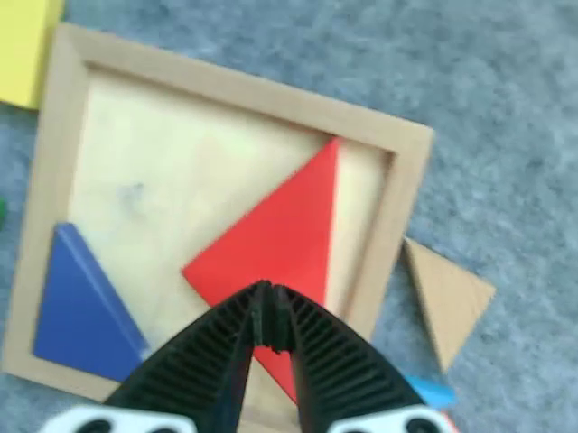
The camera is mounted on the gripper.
[request] Along the viewing direction, how far away is the red triangle near (279,238)? No need to be exact. Tell me briefly.
[reply] It's 131 mm away.
[request] how far the red triangle near (279,238) from the tan triangle near (447,297)
No need to be exact. Tell me briefly.
[reply] It comes to 58 mm.
[request] Along the viewing direction, how far away is the tan triangle near (447,297)? No need to be exact. Tell me briefly.
[reply] Estimated at 132 mm.
[request] Distance of the spot at (288,67) from the lens? No need to be exact. Tell me briefly.
[reply] 133 mm from the camera.
[request] Find the distance between the spot at (288,67) and the spot at (487,202). No need to be exact. Tell me briefly.
[reply] That's roughly 79 mm.
